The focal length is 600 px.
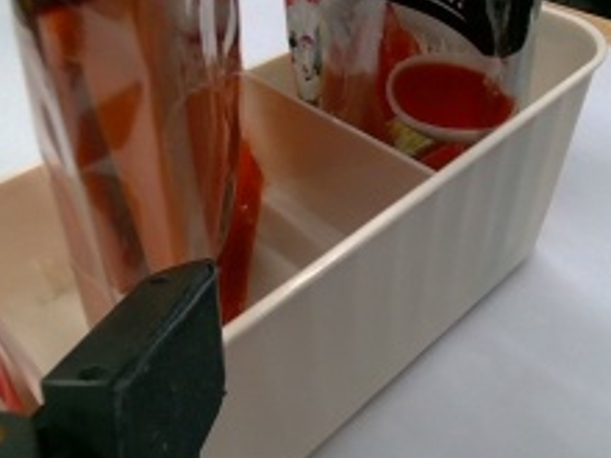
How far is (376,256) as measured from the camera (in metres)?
0.139

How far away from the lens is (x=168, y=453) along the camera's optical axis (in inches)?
3.03

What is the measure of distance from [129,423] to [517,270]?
198 millimetres

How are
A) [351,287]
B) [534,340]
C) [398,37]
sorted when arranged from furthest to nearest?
[534,340] → [398,37] → [351,287]

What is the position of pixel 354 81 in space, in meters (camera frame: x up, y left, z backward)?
(0.054, -0.019, -0.223)

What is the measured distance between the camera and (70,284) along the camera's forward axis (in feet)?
0.812

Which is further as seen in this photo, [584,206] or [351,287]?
[584,206]

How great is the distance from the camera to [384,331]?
0.168 metres

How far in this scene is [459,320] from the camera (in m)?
0.220

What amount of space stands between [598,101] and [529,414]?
204 millimetres

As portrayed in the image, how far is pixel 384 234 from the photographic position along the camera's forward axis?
13.7 centimetres

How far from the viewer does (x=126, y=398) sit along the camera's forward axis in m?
0.066

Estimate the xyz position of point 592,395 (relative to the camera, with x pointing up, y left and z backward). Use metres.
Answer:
(-0.057, -0.098, -0.193)

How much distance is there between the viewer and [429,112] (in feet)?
0.609

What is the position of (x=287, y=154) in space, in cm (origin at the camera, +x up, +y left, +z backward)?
(3.0, 0.6, -25.0)

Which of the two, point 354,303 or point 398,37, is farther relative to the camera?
point 398,37

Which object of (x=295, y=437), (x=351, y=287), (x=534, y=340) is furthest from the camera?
(x=534, y=340)

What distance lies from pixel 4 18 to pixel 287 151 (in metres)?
0.315

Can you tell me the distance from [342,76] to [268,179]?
0.061 meters

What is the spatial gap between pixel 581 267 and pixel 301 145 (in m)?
0.123

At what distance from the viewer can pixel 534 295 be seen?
22.5 cm

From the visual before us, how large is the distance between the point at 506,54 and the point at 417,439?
12.0 centimetres

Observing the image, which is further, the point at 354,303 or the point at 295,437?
the point at 295,437
